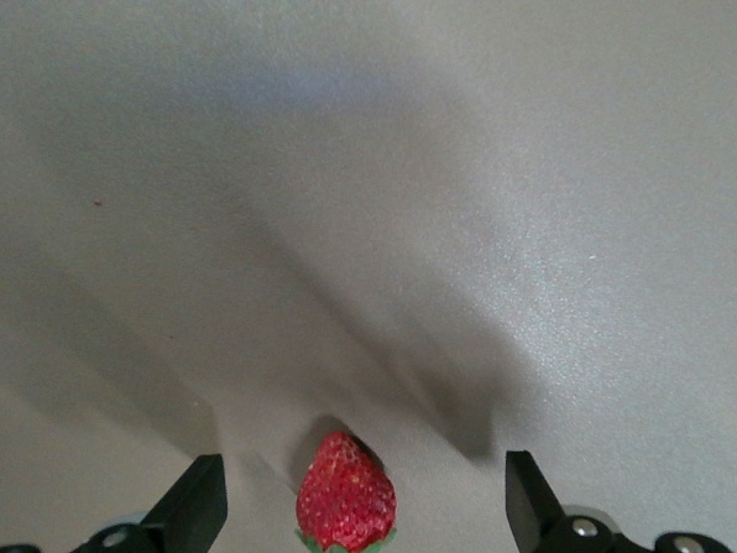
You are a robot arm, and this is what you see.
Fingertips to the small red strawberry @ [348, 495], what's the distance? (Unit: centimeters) 2.3
